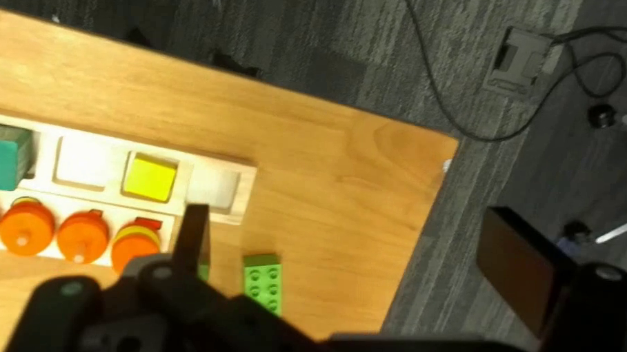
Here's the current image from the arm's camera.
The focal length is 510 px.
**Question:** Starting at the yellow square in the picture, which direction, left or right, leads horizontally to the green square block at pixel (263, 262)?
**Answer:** Right.

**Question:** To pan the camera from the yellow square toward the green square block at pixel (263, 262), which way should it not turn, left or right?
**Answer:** Left.

